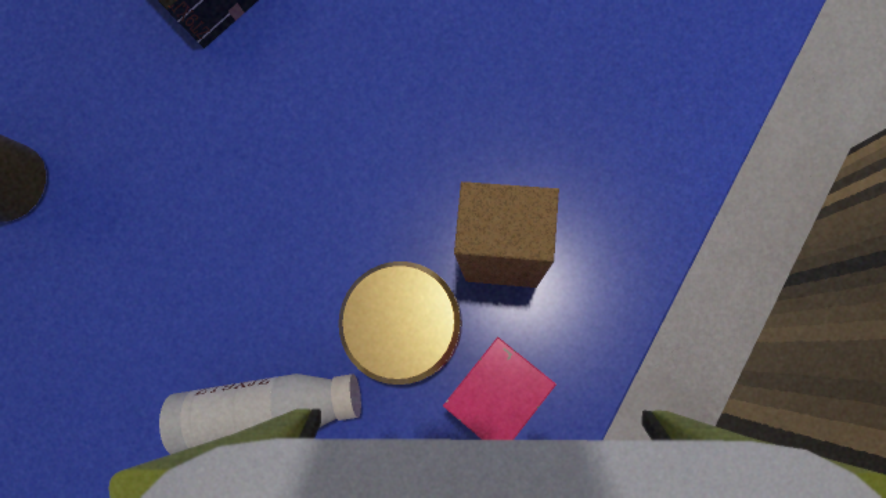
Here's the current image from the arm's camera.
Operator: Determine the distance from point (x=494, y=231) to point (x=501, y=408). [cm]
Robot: 9.5 centimetres
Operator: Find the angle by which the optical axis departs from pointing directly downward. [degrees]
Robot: 11°
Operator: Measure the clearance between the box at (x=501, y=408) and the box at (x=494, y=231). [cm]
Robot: 4.0 centimetres
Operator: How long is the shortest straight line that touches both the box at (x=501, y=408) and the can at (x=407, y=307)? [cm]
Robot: 1.7 centimetres
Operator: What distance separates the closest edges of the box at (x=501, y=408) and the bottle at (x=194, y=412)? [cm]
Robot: 6.8 centimetres
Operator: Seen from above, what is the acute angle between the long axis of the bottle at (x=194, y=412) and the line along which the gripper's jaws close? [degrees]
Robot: 9°
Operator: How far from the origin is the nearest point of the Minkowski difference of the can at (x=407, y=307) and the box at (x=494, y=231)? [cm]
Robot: 1.2 centimetres
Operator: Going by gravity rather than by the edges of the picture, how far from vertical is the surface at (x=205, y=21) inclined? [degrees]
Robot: 0°
